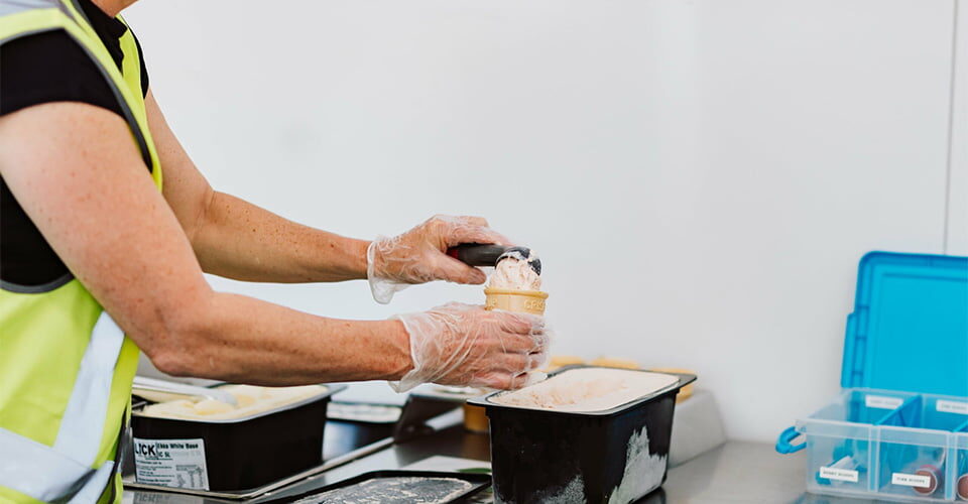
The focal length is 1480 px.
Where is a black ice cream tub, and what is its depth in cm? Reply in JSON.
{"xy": [230, 446], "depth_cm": 161.0}
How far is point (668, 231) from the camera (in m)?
1.926
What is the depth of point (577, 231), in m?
1.988
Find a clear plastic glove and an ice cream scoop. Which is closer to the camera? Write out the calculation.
Clear plastic glove: pixel (473, 347), depth ≈ 136.8 cm
Ice cream scoop: pixel (492, 255), depth ≈ 150.5 cm
Depths: 136.8 < 150.5
Answer: clear plastic glove
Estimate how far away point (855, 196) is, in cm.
182.6
